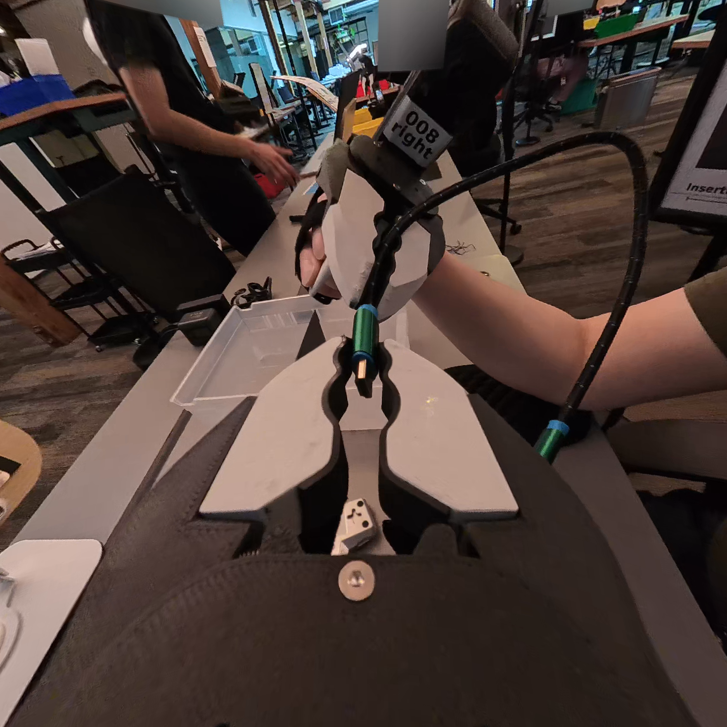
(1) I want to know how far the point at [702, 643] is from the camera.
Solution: 22 cm.
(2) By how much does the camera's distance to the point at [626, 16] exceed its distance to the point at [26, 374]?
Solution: 45 cm.
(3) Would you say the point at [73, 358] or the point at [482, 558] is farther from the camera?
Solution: The point at [73, 358].
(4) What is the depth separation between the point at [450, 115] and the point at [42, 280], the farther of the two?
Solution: 363 cm.
